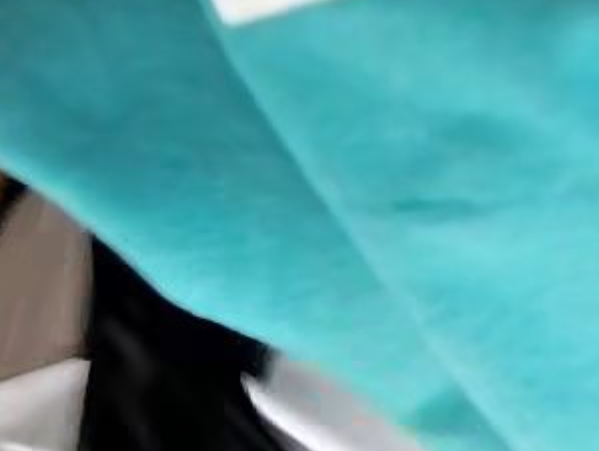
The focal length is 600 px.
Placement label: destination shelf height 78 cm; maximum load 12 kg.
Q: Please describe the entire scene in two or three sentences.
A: A smooth teal material, which looks like cloth, fills most of the view, with a diagonal seam or fold running down it. Below it at the lower left are a black area, a brownish-grey surface and some white or pale grey shapes. A small white corner is also visible at the top edge, and the image is rather blurry.
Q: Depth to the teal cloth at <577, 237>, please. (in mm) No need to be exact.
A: Its depth is about 72 millimeters.
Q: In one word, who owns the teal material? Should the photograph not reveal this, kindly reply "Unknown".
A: Unknown
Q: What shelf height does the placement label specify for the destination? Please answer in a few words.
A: 78 cm
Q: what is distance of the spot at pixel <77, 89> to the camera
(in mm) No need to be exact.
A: Roughly 82 millimeters.
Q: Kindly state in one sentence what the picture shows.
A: The picture shows a blurry close view of a large teal, cloth-like material above dark, brownish-grey and white areas.
